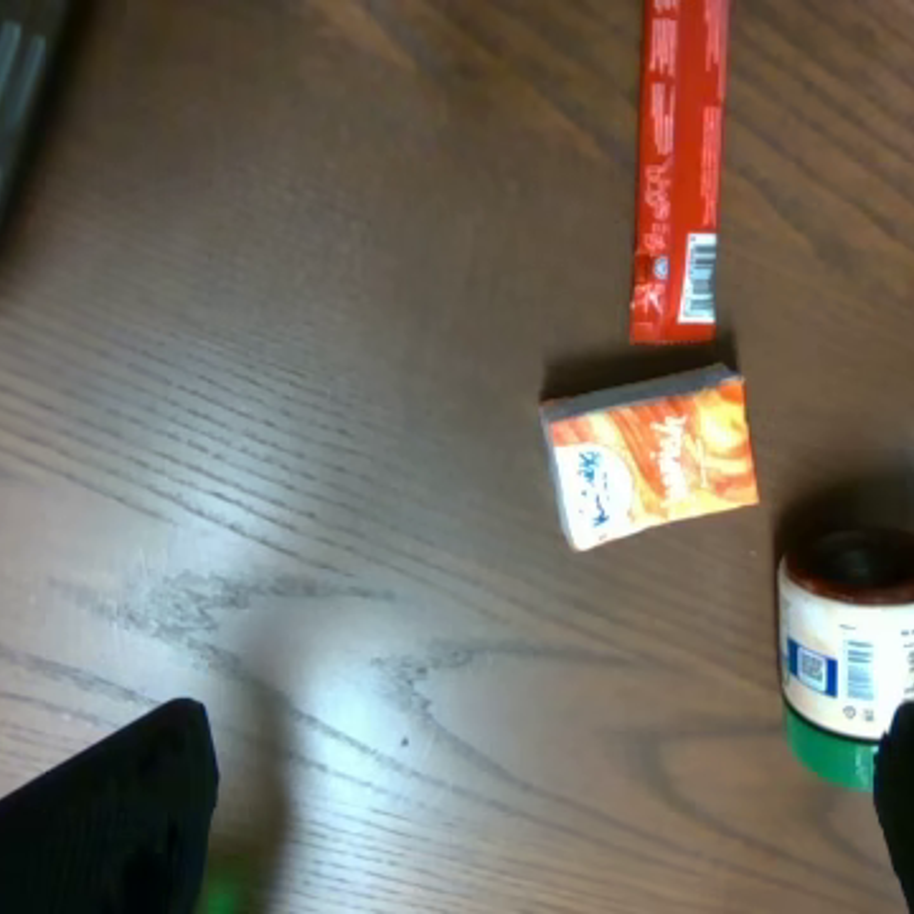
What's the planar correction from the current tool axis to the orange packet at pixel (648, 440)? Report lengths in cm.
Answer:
right: 3.9 cm, then down: 5.1 cm
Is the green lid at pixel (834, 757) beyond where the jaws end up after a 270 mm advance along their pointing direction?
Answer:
no
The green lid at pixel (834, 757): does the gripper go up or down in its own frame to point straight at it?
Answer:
down
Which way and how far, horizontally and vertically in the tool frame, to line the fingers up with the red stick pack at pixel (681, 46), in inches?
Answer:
right: 1.9 in, then up: 3.0 in
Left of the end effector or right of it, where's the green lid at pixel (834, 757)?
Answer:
right
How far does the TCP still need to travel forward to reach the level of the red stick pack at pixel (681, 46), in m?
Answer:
0.242 m
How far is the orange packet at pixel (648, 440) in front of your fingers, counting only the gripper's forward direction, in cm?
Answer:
19.5 cm
